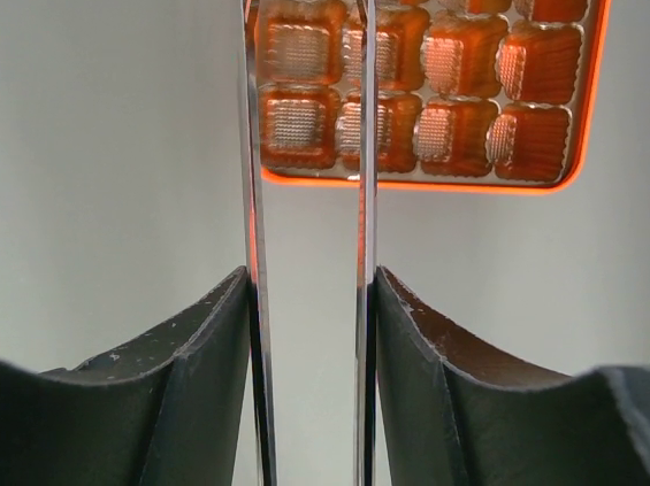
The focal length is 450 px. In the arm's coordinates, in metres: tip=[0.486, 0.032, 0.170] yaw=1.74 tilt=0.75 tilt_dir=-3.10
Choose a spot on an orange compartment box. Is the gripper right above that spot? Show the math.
Orange compartment box: at (492, 20)
Going straight down, the gripper lands at: (286, 216)
Error right in the image ≈ 0.106 m
Error up in the image ≈ 0.112 m
Image right, in the arm's axes = (cos(yaw), sin(yaw)) = (cos(1.74), sin(1.74)) = (-0.168, 0.986)
Image up, in the arm's axes = (-sin(yaw), cos(yaw)) = (-0.986, -0.168)
Move = error right · image right + error up · image up = 0.106 · (-0.168, 0.986) + 0.112 · (-0.986, -0.168) = (-0.128, 0.086) m
Goal = tip + move = (0.486, 0.032) + (-0.128, 0.086) = (0.358, 0.118) m
Length of the move = √((-0.128)² + 0.086²) = 0.154 m
Lined up (within 0.02 m)? 0.154 ≥ 0.02, so no
